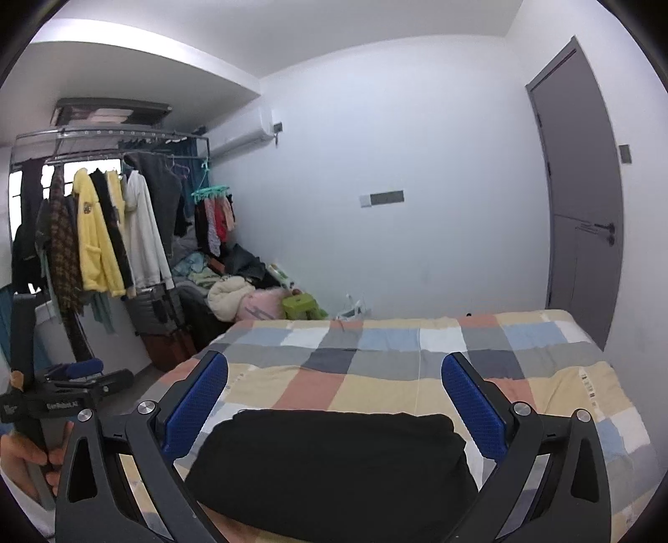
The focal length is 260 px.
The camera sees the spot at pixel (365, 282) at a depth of two hundred two centimetres.
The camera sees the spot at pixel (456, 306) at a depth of one hundred eighty-four centimetres.
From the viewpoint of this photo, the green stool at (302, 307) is one hundred ninety-two centimetres away.
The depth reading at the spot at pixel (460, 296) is one hundred eighty-one centimetres.
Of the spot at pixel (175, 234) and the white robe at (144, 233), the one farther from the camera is the spot at pixel (175, 234).
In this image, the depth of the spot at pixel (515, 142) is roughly one hundred thirty-one centimetres.
